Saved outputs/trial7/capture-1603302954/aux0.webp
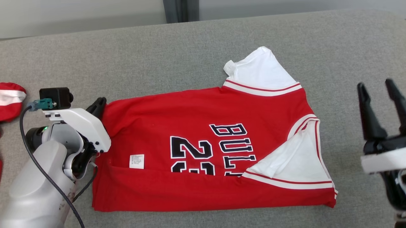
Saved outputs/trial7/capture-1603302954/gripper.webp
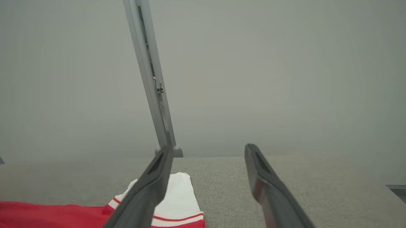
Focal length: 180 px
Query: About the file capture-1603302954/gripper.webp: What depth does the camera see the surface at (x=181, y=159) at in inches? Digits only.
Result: 16.8
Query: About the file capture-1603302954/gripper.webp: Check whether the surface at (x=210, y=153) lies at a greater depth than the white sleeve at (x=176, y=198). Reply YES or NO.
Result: YES.
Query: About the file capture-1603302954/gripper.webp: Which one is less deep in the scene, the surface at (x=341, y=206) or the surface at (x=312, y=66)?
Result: surface at (x=341, y=206)
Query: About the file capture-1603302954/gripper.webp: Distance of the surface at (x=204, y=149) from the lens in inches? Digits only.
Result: 28.3
